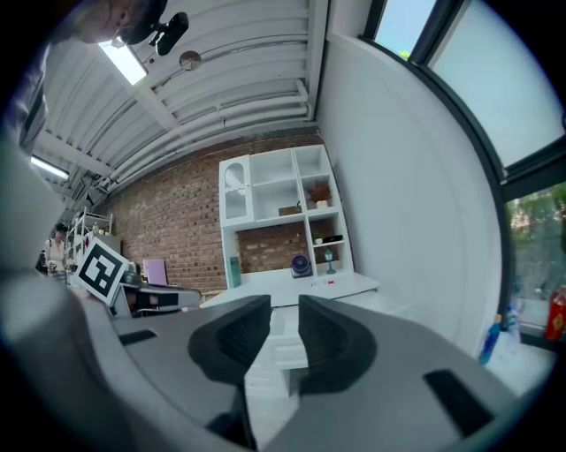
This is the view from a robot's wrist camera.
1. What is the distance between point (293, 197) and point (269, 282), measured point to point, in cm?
Estimated: 82.8cm.
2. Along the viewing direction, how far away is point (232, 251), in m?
Estimated at 1.155m.
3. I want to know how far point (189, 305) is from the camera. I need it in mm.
Roughly 173mm.
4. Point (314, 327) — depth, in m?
I'd say 0.084m.
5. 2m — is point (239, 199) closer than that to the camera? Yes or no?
yes
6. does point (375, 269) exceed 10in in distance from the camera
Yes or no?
yes
